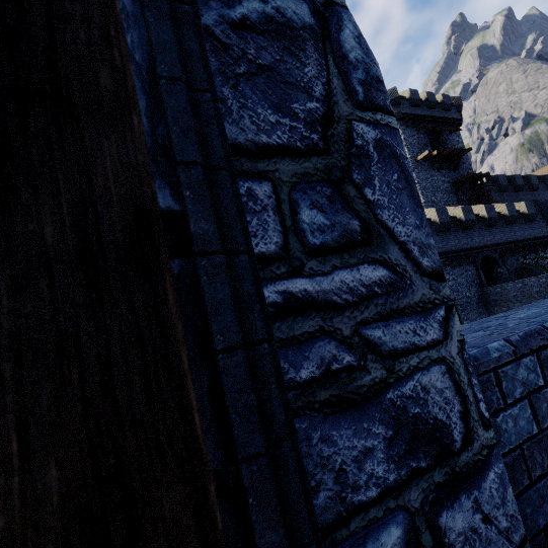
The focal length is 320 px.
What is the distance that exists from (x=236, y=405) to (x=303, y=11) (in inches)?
68.9

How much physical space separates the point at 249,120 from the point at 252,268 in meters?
0.82

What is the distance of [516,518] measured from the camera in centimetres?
130

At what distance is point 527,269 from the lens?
26.6 m

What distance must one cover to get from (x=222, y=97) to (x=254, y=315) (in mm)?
969

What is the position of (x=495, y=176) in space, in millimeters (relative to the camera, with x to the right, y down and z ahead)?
(23310, -10124, 34658)

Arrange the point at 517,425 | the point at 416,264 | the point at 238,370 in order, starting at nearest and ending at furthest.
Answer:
the point at 238,370
the point at 416,264
the point at 517,425

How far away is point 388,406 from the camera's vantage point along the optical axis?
117 cm

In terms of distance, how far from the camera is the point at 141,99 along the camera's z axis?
663mm

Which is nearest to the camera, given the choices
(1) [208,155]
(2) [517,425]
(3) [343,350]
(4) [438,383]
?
(1) [208,155]

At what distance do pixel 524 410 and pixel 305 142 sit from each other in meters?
1.70

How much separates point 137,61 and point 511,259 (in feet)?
115

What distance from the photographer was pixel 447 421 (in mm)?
1264

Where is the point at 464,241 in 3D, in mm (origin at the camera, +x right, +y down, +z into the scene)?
(15164, -2516, 25998)

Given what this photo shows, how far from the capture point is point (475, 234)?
26.8 metres

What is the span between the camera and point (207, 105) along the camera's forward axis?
71 centimetres

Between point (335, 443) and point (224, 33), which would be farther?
point (224, 33)

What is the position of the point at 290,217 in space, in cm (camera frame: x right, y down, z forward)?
(6, -21, 122)

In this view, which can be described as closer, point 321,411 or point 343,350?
point 321,411

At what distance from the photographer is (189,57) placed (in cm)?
72

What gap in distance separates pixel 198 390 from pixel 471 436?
4.21 feet

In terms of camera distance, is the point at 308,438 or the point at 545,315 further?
the point at 545,315

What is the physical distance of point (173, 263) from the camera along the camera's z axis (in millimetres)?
599
